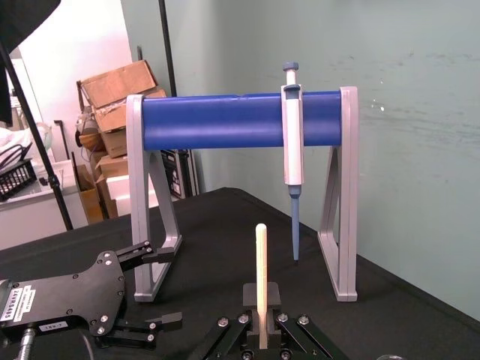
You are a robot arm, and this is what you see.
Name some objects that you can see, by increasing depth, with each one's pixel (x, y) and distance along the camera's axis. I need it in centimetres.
- blue and gray rack: [292, 119]; 34.5 cm
- white and blue pipette: [291, 93]; 34.5 cm
- black metal stand: [165, 27]; 92.0 cm
- black plastic basket: [13, 178]; 102.2 cm
- cardboard box: [101, 90]; 152.4 cm
- cardboard box: [111, 117]; 152.5 cm
- cardboard box: [109, 167]; 157.2 cm
- cardboard box: [115, 142]; 159.3 cm
- cardboard box: [110, 205]; 168.7 cm
- cardboard box: [89, 197]; 192.2 cm

